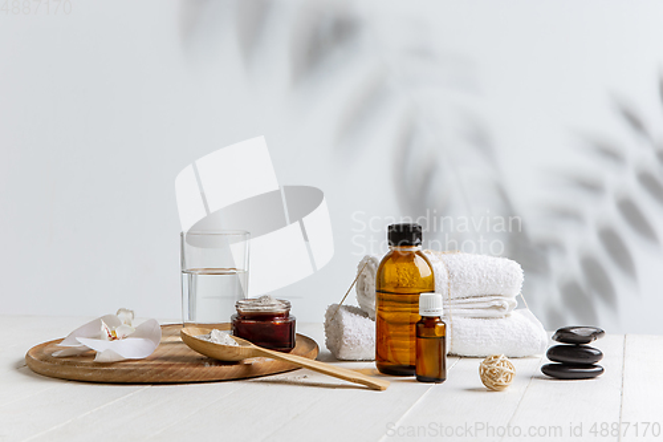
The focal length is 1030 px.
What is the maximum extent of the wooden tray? Approx. 0.269 m
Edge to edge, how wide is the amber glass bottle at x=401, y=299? Approx. 0.056 m
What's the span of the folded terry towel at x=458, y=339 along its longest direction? Approx. 0.223 m
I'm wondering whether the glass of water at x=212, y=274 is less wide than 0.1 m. Yes
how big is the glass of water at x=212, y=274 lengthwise Approx. 0.098 m
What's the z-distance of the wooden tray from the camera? Approx. 0.961 m
